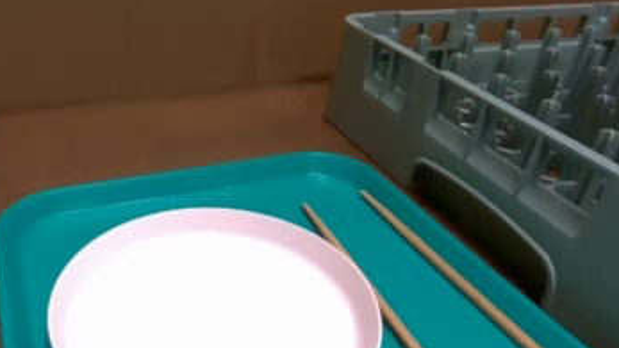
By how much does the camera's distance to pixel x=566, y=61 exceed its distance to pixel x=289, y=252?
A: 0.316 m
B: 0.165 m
A
